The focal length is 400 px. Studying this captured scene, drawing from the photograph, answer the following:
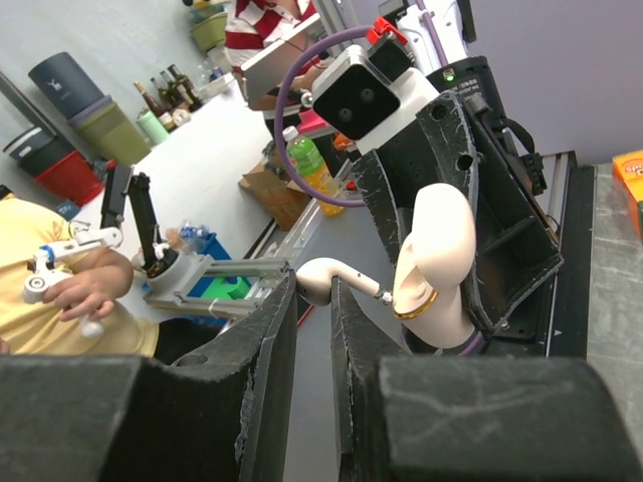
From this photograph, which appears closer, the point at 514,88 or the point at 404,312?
the point at 404,312

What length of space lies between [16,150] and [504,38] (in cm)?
209.7

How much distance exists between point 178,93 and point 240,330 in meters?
2.730

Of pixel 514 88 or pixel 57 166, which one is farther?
pixel 57 166

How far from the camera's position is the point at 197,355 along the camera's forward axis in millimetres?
77

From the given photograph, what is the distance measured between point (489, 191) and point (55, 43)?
2.582 m

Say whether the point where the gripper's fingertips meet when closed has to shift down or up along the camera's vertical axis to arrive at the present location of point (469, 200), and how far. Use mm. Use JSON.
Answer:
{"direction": "up", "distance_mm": 35}

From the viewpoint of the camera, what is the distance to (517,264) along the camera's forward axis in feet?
0.603

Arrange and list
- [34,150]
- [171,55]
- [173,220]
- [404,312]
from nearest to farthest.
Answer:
[404,312] < [34,150] < [173,220] < [171,55]

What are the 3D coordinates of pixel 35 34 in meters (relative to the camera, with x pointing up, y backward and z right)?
(1.033, -1.974, -1.482)

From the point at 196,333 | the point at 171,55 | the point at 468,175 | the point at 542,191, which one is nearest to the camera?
the point at 468,175

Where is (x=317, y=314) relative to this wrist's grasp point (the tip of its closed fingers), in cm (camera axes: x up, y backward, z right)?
(-11.5, -54.4, -1.4)

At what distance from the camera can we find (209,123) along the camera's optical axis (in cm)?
247.4

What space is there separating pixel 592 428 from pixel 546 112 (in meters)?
0.756

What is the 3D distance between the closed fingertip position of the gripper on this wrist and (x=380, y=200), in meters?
0.083

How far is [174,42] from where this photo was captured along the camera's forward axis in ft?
8.362

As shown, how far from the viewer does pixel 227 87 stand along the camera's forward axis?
2583mm

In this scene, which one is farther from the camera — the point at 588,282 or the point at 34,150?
the point at 34,150

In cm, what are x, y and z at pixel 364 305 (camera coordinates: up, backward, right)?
(-11.0, -65.4, 5.8)

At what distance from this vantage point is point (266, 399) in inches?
2.92

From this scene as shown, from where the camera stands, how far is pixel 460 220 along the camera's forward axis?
134mm

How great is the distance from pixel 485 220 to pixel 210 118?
2553 mm

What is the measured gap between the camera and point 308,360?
0.623 meters

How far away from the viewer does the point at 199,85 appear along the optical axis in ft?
8.683

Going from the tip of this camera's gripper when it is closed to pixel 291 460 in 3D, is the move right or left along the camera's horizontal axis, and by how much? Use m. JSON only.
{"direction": "left", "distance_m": 0.043}

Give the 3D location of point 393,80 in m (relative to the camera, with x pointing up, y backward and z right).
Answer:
(0.094, -0.233, 0.038)

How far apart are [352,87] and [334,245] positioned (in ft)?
2.020
